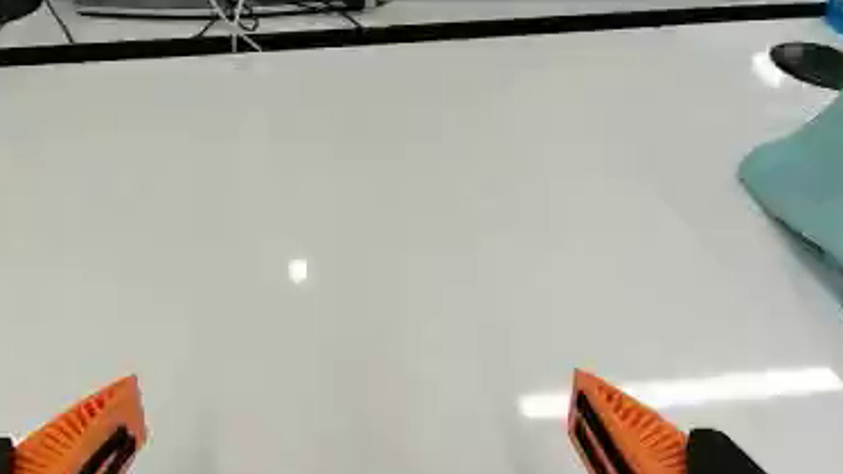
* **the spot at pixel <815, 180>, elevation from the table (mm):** 30
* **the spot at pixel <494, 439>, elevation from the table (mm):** 0
